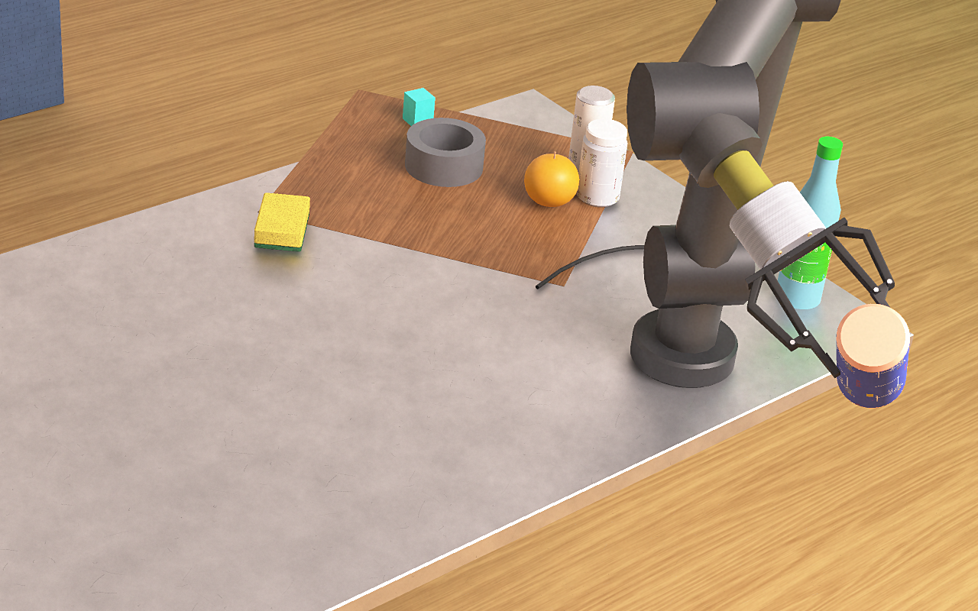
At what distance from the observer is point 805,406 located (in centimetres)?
368.7

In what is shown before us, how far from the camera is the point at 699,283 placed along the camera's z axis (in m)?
2.229

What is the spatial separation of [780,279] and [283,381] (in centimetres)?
66.9

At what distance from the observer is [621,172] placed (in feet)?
8.562

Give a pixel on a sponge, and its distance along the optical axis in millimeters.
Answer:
(282, 222), 2475 millimeters

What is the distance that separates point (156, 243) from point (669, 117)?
862mm

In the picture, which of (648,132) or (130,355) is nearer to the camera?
(648,132)

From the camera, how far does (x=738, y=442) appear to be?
140.76 inches

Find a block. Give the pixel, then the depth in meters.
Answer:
(418, 106), 2.751 meters

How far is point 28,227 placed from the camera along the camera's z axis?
3972 millimetres

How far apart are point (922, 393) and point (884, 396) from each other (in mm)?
2012

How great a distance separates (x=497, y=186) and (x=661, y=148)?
0.792m

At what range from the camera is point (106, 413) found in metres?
2.165

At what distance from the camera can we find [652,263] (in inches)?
89.57

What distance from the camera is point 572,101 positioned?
4635 mm

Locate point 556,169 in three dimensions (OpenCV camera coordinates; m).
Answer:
(0.091, -0.184, 2.578)

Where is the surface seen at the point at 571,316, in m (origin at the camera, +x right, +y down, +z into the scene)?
(0.105, 0.014, 2.406)

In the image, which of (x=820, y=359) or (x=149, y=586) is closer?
(x=820, y=359)

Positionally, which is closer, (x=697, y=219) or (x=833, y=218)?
(x=697, y=219)
